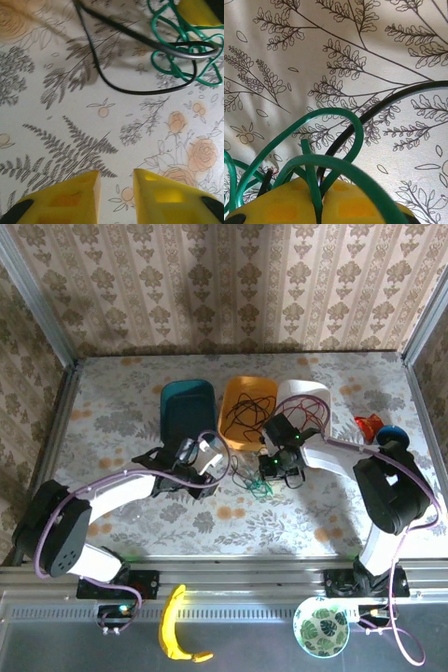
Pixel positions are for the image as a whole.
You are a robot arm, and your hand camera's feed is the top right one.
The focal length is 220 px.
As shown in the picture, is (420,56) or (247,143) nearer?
(420,56)

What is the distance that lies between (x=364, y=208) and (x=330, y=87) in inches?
1.91

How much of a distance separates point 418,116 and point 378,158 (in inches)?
0.96

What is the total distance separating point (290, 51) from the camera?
0.095 metres

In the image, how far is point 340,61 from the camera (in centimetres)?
9.2

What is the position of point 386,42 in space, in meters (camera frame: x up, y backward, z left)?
(0.027, -0.086, -0.019)

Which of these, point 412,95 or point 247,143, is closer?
point 412,95

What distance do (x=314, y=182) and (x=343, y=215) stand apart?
0.054ft

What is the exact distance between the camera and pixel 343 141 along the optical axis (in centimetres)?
9.2

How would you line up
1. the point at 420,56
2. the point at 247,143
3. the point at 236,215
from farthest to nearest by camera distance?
the point at 247,143 > the point at 420,56 > the point at 236,215

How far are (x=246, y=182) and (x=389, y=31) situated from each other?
89 mm

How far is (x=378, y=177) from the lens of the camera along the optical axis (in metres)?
0.102

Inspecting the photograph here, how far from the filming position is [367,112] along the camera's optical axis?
0.093 meters

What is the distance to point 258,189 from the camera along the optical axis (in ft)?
0.388

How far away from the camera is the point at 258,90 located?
0.103 metres

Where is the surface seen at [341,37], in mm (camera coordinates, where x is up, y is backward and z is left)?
(30, -89, -2)

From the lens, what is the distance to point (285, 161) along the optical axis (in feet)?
0.361

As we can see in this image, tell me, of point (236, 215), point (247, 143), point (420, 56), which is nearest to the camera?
point (236, 215)

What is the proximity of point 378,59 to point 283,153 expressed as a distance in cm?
6.2

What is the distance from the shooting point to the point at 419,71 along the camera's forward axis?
87 millimetres

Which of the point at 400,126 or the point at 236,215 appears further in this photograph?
the point at 400,126

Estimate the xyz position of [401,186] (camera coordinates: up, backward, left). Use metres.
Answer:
(-0.032, -0.100, -0.028)

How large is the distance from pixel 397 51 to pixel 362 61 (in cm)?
1.3
